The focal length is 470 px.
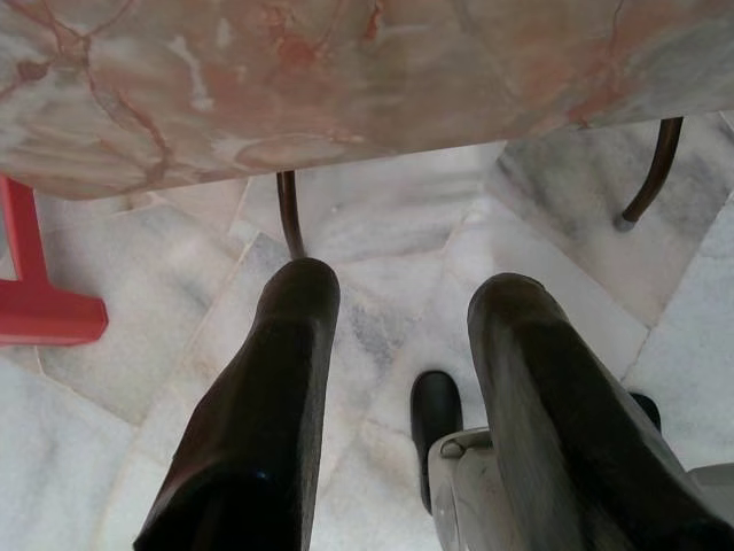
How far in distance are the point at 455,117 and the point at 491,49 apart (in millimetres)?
87

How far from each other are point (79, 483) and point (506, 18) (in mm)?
773

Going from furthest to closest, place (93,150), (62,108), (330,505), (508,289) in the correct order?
(330,505) > (93,150) > (62,108) > (508,289)

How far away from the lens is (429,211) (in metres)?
0.673

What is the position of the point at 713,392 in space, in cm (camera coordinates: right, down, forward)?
(48.3, 15.7, 63.9)

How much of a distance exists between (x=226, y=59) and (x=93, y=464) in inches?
25.09

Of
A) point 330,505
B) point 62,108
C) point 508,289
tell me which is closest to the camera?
point 508,289

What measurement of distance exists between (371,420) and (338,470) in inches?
3.20

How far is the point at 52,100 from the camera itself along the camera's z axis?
292 millimetres

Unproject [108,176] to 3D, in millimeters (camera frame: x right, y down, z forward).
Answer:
(-231, -92, 411)

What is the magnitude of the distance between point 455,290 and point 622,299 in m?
0.238

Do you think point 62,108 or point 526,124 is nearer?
point 62,108

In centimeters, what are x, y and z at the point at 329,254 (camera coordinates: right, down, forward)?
(-5.5, -3.5, 67.3)

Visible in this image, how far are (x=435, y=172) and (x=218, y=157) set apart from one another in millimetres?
363

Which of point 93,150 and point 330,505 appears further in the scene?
point 330,505

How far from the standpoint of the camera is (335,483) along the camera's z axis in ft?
2.117

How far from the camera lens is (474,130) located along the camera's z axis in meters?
0.404

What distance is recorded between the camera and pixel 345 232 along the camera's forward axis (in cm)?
67.4

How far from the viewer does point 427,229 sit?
0.671m

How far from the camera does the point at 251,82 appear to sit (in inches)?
11.70

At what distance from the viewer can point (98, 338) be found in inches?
26.67

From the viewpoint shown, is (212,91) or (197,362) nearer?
(212,91)

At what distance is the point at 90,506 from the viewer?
2.166 ft
